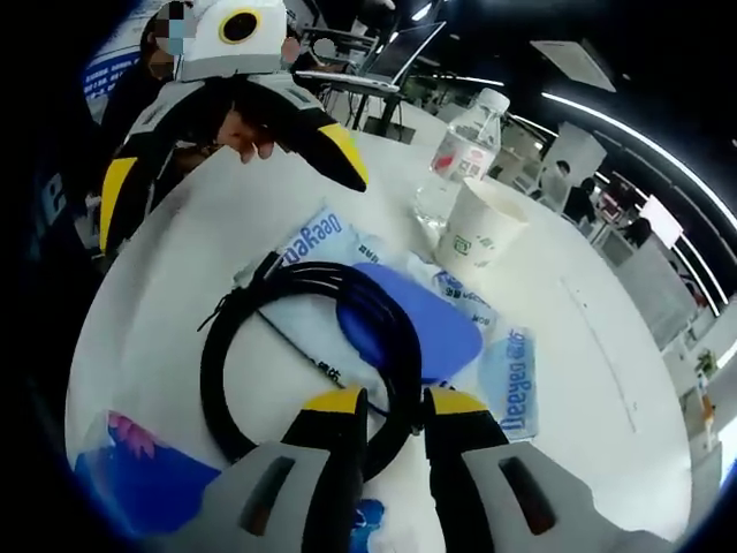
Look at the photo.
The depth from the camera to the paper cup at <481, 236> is 19.0 centimetres.
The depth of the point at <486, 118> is 19.7 centimetres.
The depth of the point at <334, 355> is 13.1 centimetres.
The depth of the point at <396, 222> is 26.5 centimetres.
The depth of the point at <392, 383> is 12.5 centimetres.
